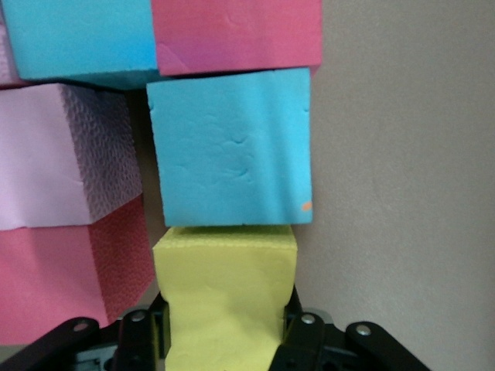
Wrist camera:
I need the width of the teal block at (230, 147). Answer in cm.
6
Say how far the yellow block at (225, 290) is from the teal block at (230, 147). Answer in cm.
6
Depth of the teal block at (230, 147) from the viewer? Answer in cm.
12
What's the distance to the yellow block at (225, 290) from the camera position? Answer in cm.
13
